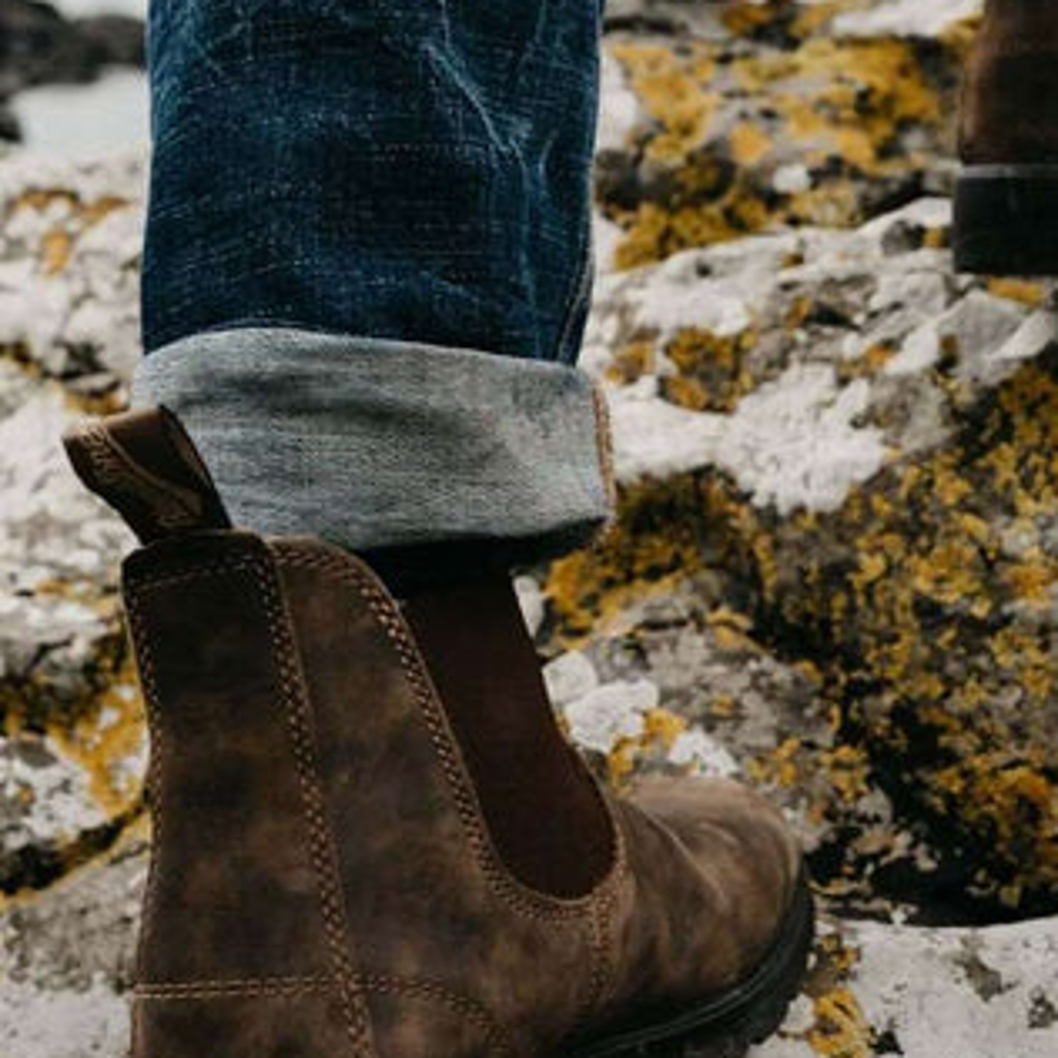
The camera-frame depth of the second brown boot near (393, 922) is 0.62 m.
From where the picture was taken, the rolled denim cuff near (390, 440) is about 0.58 m away.
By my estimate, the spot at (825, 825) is 0.82 m from the camera.
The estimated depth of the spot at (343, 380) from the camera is 0.57 m.
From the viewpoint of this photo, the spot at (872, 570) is 0.85 m away.
